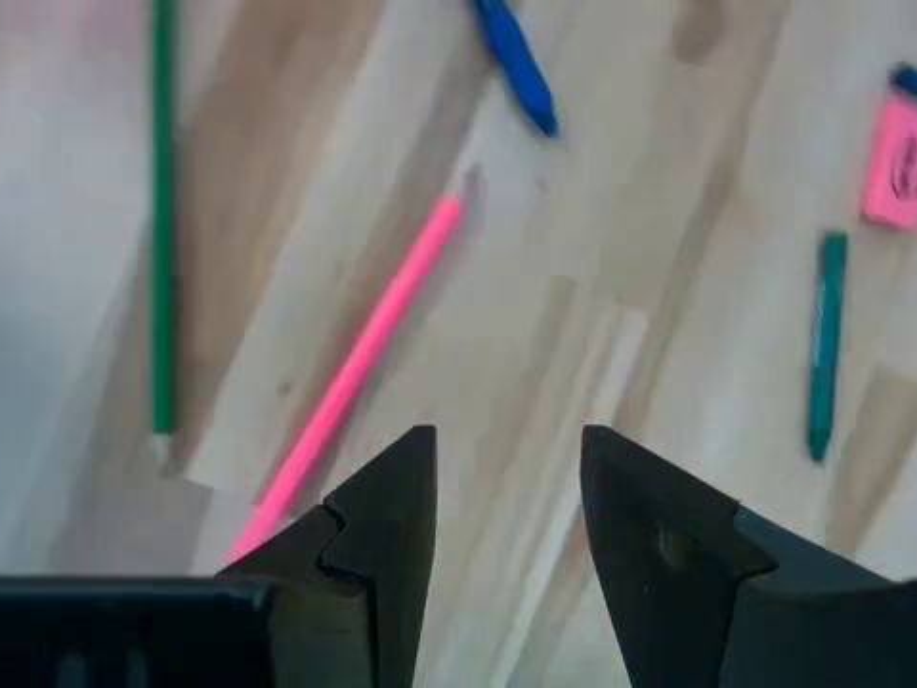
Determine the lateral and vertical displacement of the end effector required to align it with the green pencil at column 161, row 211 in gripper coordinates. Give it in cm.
left 11 centimetres, up 3 centimetres

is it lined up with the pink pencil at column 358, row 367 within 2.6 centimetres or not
nope

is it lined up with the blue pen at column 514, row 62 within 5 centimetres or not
nope

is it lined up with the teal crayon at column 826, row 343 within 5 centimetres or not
nope

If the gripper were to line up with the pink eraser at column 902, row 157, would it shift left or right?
right

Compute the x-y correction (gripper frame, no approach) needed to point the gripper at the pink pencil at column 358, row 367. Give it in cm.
left 5 centimetres, down 2 centimetres

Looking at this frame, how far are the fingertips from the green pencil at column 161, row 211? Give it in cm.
approx. 16 centimetres

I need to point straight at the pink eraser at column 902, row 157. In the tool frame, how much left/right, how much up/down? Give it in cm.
right 16 centimetres, up 4 centimetres

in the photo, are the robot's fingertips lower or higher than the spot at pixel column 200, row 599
higher

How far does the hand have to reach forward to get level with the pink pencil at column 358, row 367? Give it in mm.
approx. 100 millimetres

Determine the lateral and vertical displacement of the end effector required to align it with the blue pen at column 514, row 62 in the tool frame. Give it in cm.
right 1 centimetre, up 8 centimetres

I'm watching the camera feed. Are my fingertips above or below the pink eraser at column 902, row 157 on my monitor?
below

